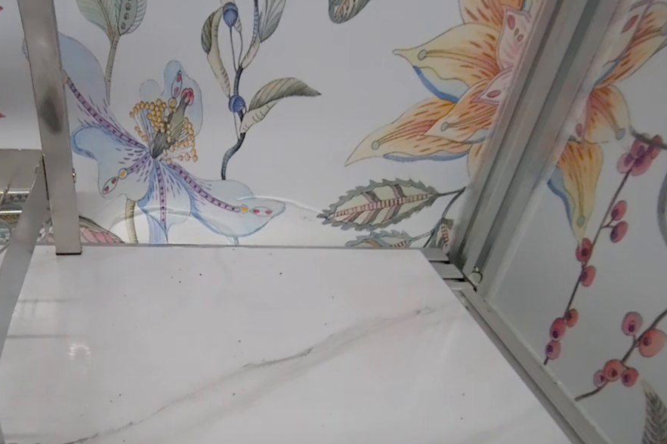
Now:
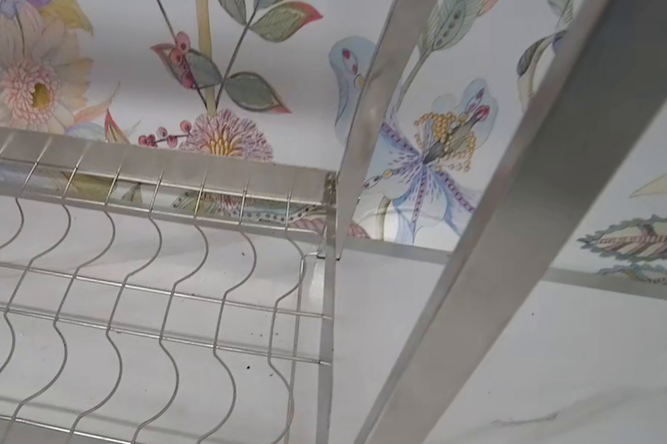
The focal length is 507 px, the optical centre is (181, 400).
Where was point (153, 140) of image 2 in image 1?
out of view
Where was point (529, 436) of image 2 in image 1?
[285, 372]
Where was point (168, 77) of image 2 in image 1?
out of view
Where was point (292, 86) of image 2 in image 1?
out of view
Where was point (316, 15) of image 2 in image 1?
out of view
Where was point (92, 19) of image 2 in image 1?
out of view
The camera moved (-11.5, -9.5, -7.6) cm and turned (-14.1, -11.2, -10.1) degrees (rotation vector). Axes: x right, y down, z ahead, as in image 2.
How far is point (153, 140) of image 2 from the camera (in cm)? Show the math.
In image 1: out of view, so can't triangulate
Depth by eye ~ 48.1 cm
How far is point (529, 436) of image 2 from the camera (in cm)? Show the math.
In image 1: (285, 372)
Lens distortion: small
Without the rotation = (285, 372) rotated by (14.1, 11.2, 10.1) degrees = (417, 267)
Disparity in y = 267 - 436 = -169 px
Pixels from centre = 267 - 400 = -133 px
Depth = (focal length * move down - pixels from centre * move ahead) / disparity = (507 * (-9.5) - (-133) * (-7.6)) / (-169) = (-4816.5 - 1010.8) / (-169) = -5827.3 / (-169) = 34.5 cm
